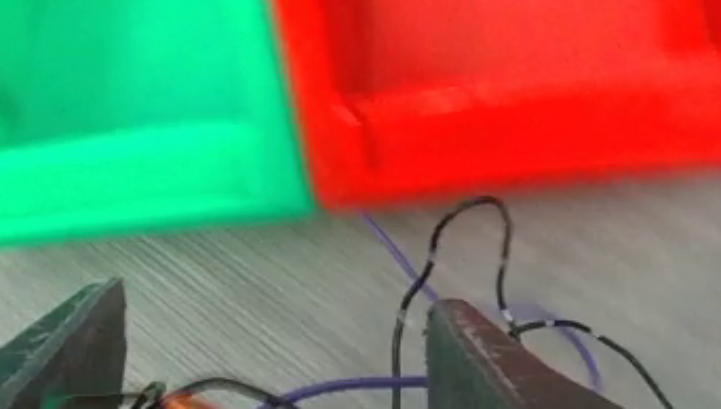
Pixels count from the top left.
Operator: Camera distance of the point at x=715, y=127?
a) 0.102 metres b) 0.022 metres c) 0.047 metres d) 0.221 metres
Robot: d) 0.221 metres
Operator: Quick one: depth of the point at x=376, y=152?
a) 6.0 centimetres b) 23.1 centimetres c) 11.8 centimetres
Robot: b) 23.1 centimetres
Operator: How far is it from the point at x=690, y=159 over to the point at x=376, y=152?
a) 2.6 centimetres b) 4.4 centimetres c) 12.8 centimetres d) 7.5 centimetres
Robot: d) 7.5 centimetres
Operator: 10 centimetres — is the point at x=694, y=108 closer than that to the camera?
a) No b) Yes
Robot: a) No
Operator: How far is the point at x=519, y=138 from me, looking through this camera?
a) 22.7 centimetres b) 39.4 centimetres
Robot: a) 22.7 centimetres
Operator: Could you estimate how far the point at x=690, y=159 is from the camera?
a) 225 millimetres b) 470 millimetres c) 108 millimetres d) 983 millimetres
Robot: a) 225 millimetres
